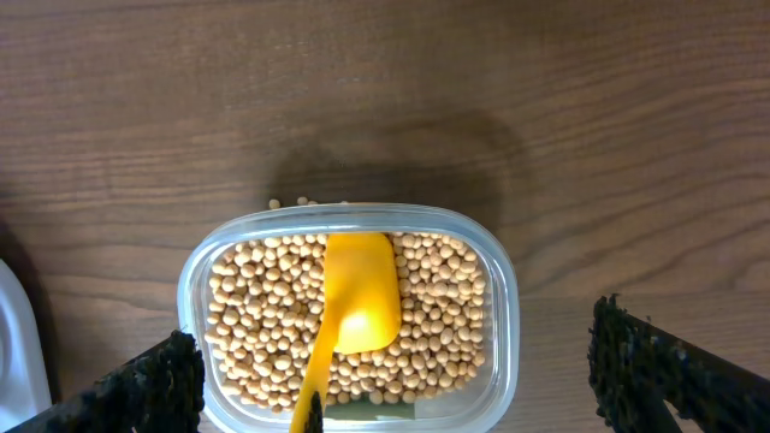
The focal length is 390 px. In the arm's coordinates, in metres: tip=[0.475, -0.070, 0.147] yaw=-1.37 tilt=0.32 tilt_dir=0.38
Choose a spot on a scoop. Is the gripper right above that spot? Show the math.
Scoop: at (362, 304)
Where the gripper would land: (394, 259)
Gap right in the image ≈ -0.014 m
Gap up in the image ≈ -0.018 m
Image right, in the arm's axes = (cos(yaw), sin(yaw)) = (cos(-1.37), sin(-1.37)) = (0.199, -0.980)
Image up, in the arm's axes = (-sin(yaw), cos(yaw)) = (0.980, 0.199)
Move = gap right * image right + gap up * image up = -0.014 * (0.199, -0.980) + (-0.018) * (0.980, 0.199) = (-0.020, 0.010) m
New position = tip + move = (0.475, -0.070) + (-0.020, 0.010) = (0.455, -0.060) m
Length of the move = sqrt((-0.020)^2 + 0.010^2) = 0.022 m
Lined up (within 0.02 m)? 0.022 >= 0.02, so no
